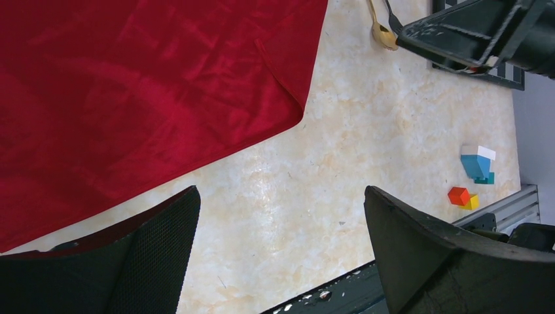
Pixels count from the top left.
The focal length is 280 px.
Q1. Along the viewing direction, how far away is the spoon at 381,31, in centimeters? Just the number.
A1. 45.5

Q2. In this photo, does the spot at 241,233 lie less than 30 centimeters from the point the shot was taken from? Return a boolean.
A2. false

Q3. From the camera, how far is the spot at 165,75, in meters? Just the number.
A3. 0.312

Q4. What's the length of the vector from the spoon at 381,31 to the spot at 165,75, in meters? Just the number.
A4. 0.343

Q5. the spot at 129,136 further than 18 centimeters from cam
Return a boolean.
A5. true

